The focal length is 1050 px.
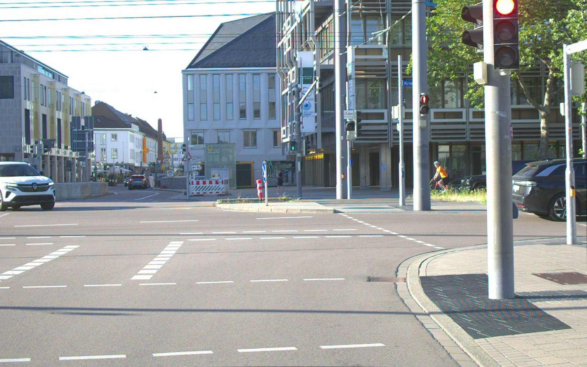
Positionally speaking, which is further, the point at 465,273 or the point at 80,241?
the point at 80,241

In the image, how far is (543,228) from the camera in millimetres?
23471

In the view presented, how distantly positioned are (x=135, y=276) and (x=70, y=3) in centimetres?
2143

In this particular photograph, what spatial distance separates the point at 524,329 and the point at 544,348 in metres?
0.87

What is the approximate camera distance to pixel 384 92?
7236 cm

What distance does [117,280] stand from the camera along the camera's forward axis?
13.5 metres

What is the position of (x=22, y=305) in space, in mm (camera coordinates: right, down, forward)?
(-2868, 1325, 11152)

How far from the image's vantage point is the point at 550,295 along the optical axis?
11.7 m

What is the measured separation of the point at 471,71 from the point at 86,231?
46290mm

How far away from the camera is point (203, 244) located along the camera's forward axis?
19705 mm

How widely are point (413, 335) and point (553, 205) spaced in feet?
55.8

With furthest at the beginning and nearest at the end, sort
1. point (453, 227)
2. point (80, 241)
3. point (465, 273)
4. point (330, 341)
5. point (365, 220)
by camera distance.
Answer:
point (365, 220)
point (453, 227)
point (80, 241)
point (465, 273)
point (330, 341)

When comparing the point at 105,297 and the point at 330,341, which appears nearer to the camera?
the point at 330,341

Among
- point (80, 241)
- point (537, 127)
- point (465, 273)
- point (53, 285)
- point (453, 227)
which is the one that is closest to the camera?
point (53, 285)

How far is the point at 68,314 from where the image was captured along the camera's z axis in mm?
10535

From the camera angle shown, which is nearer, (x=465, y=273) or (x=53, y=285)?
(x=53, y=285)

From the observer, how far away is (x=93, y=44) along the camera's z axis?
36657 mm

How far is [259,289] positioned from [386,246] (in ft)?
22.6

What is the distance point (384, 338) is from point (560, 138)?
59.9m

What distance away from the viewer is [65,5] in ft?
111

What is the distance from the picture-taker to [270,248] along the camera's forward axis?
1877 cm

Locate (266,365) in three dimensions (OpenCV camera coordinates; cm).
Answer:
(-19, 140, 793)

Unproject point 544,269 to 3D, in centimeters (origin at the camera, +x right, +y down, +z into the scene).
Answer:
(350, 123, 1449)
